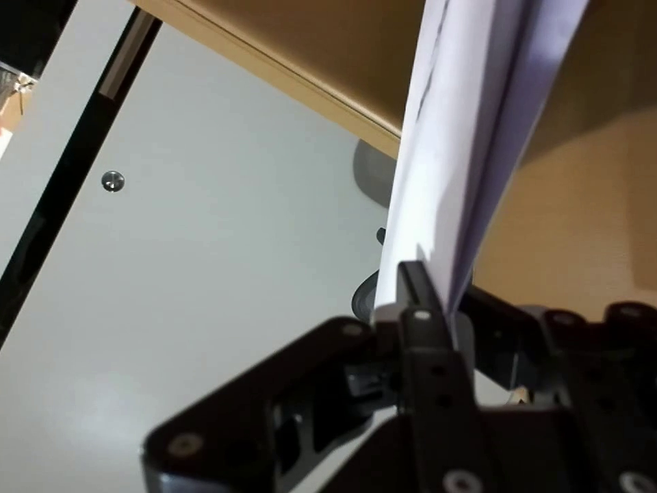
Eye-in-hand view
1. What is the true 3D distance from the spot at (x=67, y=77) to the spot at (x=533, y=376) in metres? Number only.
1.62
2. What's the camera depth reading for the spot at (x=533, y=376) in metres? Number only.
0.10
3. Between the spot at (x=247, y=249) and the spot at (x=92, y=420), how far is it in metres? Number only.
0.75
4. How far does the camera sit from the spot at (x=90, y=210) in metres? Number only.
1.56
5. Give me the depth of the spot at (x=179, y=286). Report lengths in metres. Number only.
1.67
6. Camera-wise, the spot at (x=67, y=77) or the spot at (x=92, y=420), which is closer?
spot at (x=67, y=77)
